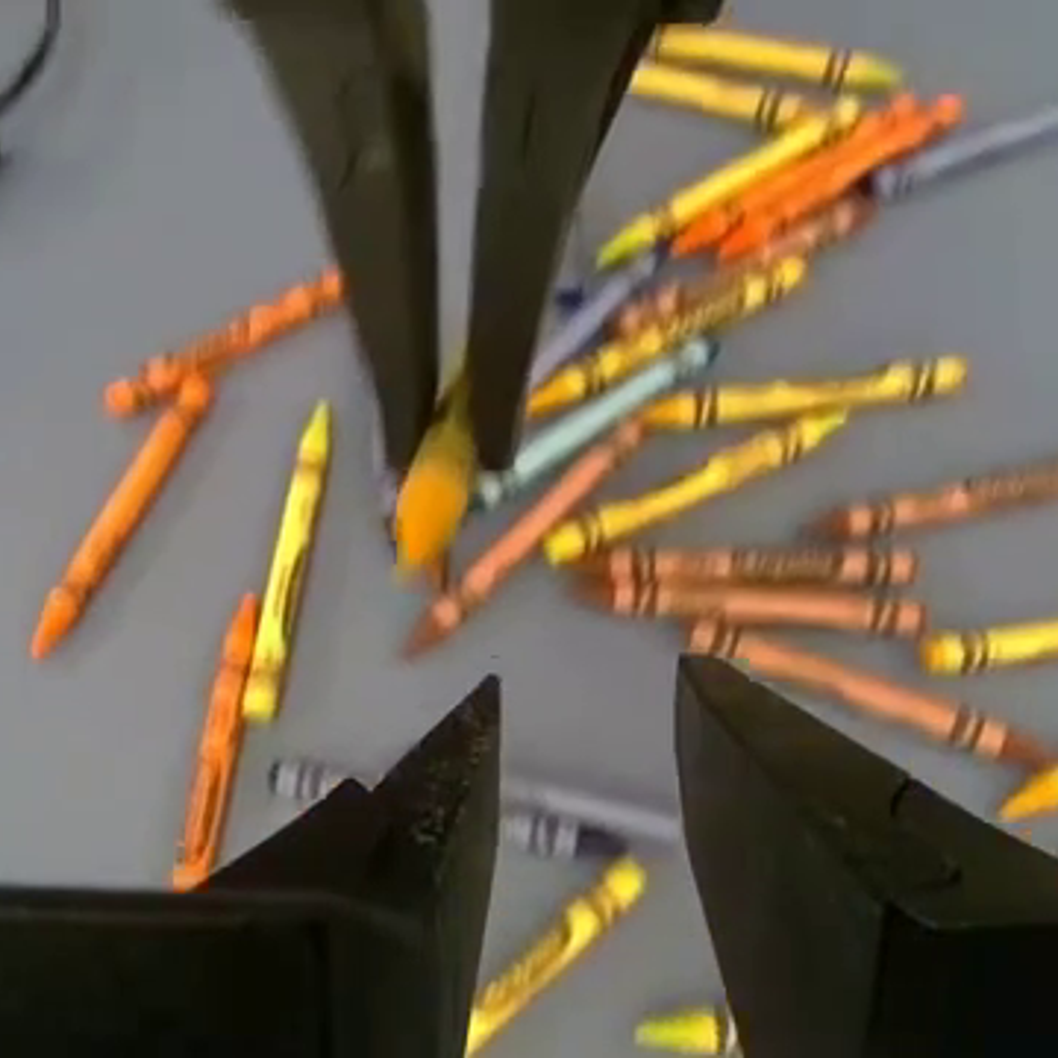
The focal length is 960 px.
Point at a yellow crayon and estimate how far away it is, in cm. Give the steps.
Pixel: (286, 574)
Edge pixels: (255, 720), (325, 401)
Size in pixels = √((325 - 255)² + (720 - 401)²) = 327 px
True size ≈ 9.4 cm
Depth = focal length × true size / size in pixels = 960 × 9.4 / 327 = 27.6 cm
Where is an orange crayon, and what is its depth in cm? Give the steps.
Pixel: (136, 486)
Edge pixels: (33, 652), (205, 383)
Size in pixels = √((205 - 33)² + (652 - 383)²) = 319 px
True size ≈ 9.2 cm
Depth = focal length × true size / size in pixels = 960 × 9.2 / 319 = 27.7 cm
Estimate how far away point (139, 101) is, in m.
0.338
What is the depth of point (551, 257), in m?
0.124
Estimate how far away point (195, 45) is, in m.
0.344
